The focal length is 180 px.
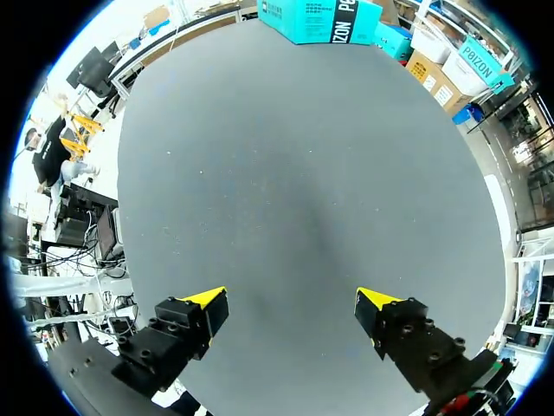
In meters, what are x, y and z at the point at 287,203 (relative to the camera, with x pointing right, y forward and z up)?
(-0.001, 0.205, 0.020)

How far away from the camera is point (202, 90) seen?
0.24 meters

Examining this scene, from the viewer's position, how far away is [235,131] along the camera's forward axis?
22.3cm

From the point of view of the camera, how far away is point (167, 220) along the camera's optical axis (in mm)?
203

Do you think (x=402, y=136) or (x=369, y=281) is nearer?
(x=369, y=281)

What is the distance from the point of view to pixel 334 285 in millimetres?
189

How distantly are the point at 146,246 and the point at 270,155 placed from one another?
0.21 metres

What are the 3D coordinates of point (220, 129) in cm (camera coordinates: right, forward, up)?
(-9.9, 22.5, 13.1)

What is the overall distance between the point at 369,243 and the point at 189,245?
0.705ft

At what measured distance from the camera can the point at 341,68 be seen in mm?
252

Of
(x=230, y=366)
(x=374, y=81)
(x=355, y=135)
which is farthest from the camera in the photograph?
(x=374, y=81)

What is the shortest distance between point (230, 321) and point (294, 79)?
0.37 m

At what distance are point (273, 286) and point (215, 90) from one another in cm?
32.6

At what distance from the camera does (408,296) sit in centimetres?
18.4

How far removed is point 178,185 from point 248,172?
100 millimetres

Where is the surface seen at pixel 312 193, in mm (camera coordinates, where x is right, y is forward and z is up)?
(27, 206, 31)

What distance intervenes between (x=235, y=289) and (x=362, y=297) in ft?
0.48

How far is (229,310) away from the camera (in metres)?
0.18

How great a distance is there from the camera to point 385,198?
8.09 inches

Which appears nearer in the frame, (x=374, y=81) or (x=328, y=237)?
(x=328, y=237)

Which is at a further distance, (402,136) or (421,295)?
(402,136)

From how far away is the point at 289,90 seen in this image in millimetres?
237

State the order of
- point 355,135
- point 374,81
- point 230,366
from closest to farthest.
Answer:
point 230,366 < point 355,135 < point 374,81
